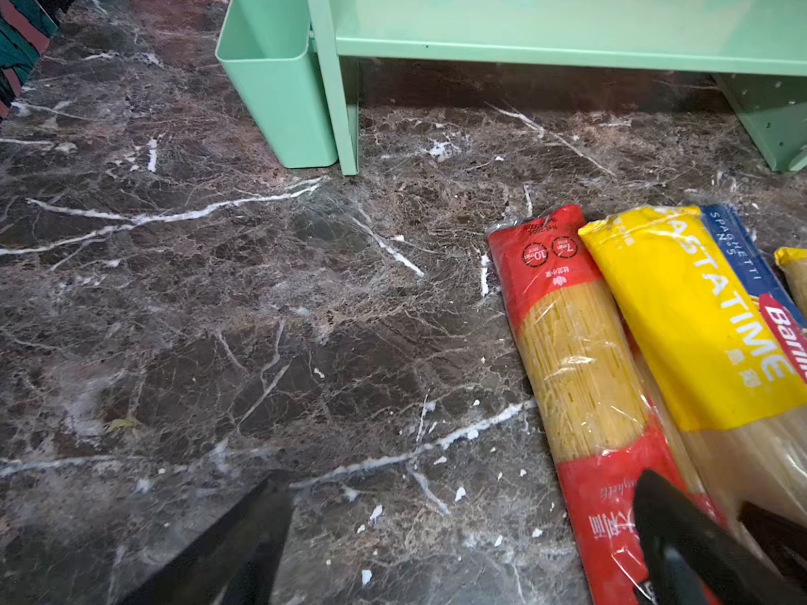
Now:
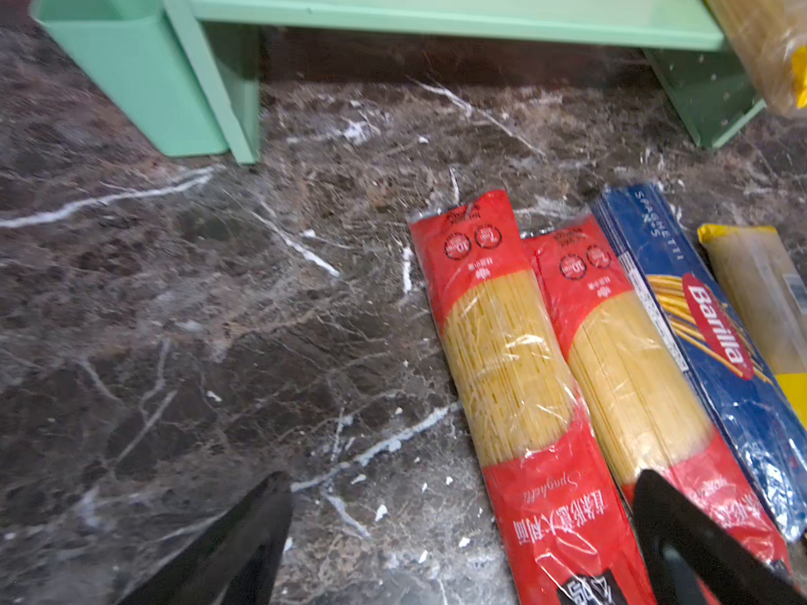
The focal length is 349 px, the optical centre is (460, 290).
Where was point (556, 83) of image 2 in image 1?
[625, 108]
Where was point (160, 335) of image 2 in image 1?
[277, 317]
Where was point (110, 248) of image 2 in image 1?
[240, 241]
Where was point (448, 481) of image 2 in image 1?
[522, 473]
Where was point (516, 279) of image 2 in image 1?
[592, 288]
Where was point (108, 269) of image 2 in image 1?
[238, 259]
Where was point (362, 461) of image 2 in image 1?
[443, 444]
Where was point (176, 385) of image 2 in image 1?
[289, 361]
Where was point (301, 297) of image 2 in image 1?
[392, 293]
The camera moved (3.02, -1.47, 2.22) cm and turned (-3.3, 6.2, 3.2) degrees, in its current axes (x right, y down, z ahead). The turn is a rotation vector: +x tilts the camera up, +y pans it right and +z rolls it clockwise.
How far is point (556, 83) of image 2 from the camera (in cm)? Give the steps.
In image 1: (625, 108)
Lens distortion: small, but non-square pixels can throw off triangulation
Depth by eye ≈ 41.9 cm
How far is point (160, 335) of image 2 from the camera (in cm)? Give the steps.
In image 1: (277, 317)
Lens distortion: small
Without the rotation = (277, 317) rotated by (3.3, -6.2, -3.2) degrees = (228, 310)
Shift in x = 228 − 160 = 68 px
Pixels from centre = 228 − 460 = -232 px
Depth = (focal length × move right − pixels from centre × move ahead) / shift = (349 × 3.02 − (-232) × 2.22) / 68 = (1053.98 − (-515.04)) / 68 = 1569.02 / 68 = 23.1 cm
